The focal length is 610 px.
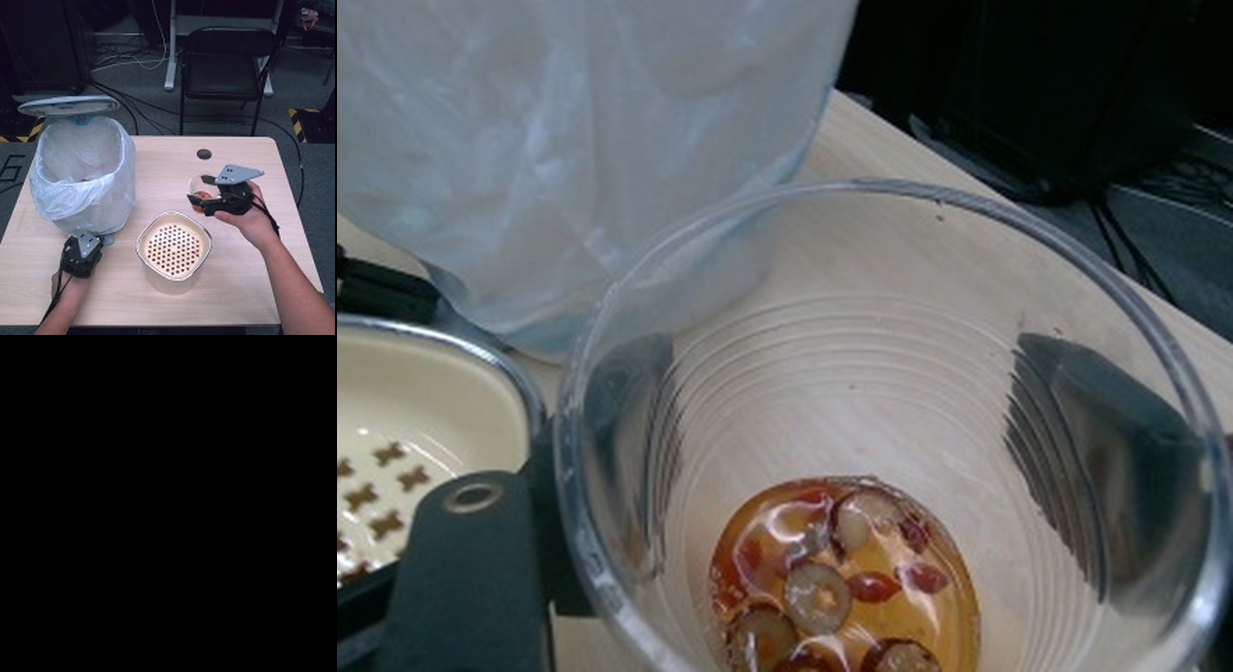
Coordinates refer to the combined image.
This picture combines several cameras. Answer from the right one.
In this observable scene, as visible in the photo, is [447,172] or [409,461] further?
[447,172]

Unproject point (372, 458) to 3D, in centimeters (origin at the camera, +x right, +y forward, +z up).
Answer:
(-10.4, 15.4, -3.1)

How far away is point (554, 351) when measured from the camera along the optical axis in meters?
0.297

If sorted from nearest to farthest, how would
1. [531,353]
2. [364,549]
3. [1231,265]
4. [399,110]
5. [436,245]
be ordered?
[364,549] → [399,110] → [436,245] → [531,353] → [1231,265]

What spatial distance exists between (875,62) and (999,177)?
47.2 cm

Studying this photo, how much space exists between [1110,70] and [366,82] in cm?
159.5

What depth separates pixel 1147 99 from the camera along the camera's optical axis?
1531mm

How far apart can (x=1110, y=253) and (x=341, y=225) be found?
5.253ft

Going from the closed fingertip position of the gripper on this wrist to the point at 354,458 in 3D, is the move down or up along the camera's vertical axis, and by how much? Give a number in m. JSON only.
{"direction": "down", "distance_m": 0.024}

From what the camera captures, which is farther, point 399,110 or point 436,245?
point 436,245

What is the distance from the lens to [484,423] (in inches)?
5.86

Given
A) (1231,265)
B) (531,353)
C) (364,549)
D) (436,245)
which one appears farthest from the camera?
(1231,265)

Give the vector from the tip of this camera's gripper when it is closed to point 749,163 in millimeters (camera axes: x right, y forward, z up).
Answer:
(-25, 144, 79)

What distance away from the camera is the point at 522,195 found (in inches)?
8.57

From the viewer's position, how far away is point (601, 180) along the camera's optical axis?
0.725ft

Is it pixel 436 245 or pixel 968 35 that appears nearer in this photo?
pixel 436 245

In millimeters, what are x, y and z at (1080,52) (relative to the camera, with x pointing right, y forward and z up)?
(698, 1418, 671)

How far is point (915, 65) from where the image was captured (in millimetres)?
1660

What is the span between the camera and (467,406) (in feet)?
0.495

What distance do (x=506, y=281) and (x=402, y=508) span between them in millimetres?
123

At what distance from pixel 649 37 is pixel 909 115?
169.6cm

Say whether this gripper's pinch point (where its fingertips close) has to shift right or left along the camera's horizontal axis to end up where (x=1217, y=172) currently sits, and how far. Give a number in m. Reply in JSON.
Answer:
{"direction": "right", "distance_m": 1.354}

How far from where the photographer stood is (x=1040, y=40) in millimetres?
1462

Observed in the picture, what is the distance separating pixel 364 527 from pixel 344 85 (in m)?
0.153

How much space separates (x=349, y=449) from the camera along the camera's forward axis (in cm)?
15.5

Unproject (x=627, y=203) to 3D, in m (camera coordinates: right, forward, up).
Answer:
(-0.060, 0.232, 0.051)

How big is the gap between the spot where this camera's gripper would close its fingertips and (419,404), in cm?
11.4
